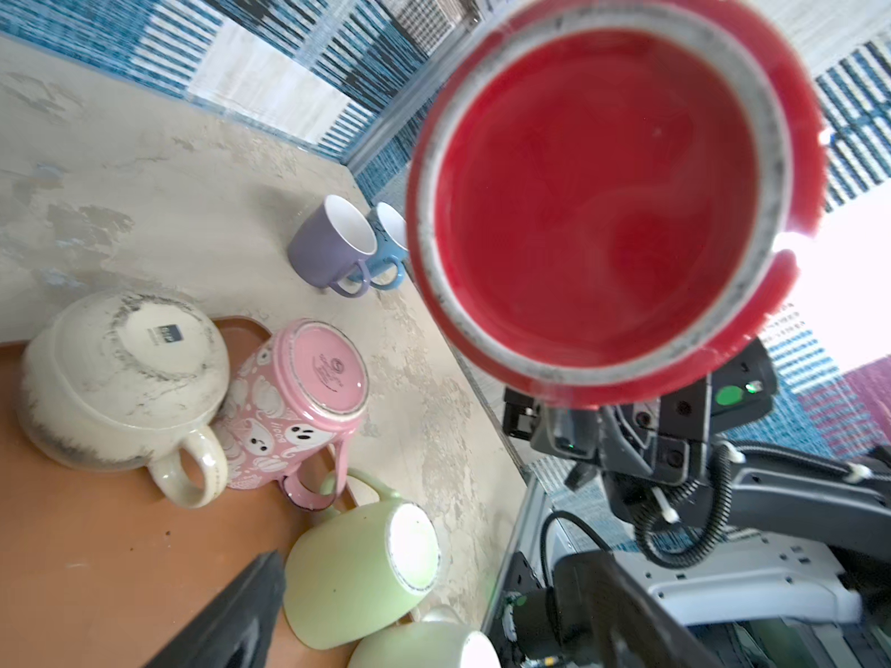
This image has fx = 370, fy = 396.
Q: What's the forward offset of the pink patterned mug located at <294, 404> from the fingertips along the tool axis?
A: 13.2 cm
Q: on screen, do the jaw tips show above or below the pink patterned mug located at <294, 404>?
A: below
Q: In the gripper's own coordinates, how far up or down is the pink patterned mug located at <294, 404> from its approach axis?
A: 6.4 cm down
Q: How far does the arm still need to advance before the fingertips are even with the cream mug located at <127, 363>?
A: 10.9 cm
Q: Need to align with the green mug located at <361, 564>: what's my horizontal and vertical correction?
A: 4.8 cm left / 16.5 cm down
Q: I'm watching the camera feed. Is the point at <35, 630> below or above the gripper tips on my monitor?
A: below
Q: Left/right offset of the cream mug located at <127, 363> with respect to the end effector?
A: 16.0 cm left
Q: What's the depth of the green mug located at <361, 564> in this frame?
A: 25.5 cm
